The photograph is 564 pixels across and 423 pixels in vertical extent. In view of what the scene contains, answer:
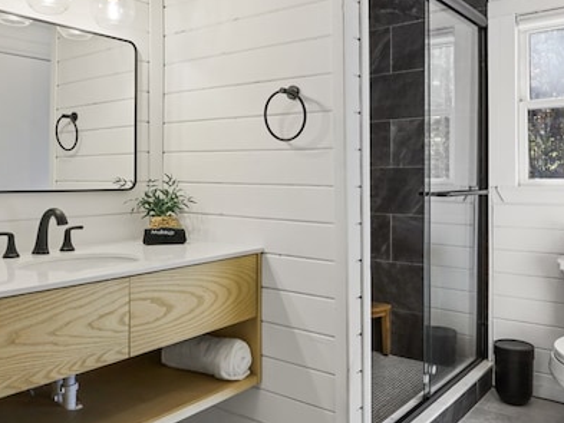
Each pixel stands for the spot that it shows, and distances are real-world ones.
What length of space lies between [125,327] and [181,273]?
251mm

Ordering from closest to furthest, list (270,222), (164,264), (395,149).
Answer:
1. (164,264)
2. (270,222)
3. (395,149)

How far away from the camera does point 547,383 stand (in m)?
3.09

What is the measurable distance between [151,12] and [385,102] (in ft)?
4.04

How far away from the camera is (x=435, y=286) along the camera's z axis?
2.85m

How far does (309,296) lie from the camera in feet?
6.53

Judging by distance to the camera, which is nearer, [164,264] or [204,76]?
[164,264]

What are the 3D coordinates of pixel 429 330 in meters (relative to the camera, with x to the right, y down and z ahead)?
(0.71, 0.57, 2.83)

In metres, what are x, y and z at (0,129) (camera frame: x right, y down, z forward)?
(-0.92, -0.27, 1.83)

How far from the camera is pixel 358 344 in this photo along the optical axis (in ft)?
6.43

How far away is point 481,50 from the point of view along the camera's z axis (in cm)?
316

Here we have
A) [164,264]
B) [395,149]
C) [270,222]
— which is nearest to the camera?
[164,264]

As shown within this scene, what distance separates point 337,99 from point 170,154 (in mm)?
818

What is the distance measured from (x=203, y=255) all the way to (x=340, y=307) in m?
0.48

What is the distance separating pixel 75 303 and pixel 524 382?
238 centimetres

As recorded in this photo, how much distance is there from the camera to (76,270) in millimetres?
1717

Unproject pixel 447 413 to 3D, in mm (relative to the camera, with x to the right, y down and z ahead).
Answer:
(731, 896, 2642)

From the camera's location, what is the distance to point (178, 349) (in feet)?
6.94

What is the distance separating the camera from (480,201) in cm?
318

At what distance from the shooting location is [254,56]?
2.06 metres

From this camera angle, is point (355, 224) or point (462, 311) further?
point (462, 311)

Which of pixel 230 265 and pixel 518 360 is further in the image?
pixel 518 360

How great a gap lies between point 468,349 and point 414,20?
1.74 m
